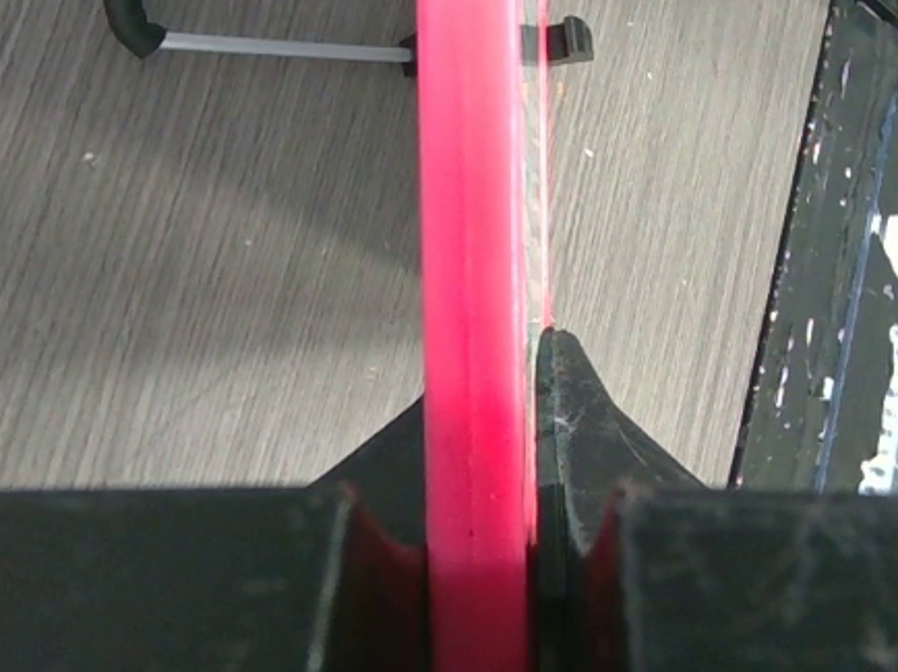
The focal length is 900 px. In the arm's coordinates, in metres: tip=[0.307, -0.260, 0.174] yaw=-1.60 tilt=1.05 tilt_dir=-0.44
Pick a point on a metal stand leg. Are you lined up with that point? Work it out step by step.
Metal stand leg: at (253, 48)
Going straight down, the gripper lands at: (230, 317)
Error right in the picture ≈ 0.005 m
Error up in the picture ≈ 0.085 m
Picture right, in the arm's axes = (cos(yaw), sin(yaw)) = (cos(-1.60), sin(-1.60)) = (-0.029, -1.000)
Picture up, in the arm's axes = (-sin(yaw), cos(yaw)) = (1.000, -0.029)
Move = error right × picture right + error up × picture up = 0.005 × (-0.029, -1.000) + 0.085 × (1.000, -0.029) = (0.085, -0.007) m
New position = tip + move = (0.307, -0.260) + (0.085, -0.007) = (0.392, -0.267) m
Length of the move = √(0.085² + (-0.007)²) = 0.085 m
Lined up (within 0.02 m)? 0.085 ≥ 0.02, so no
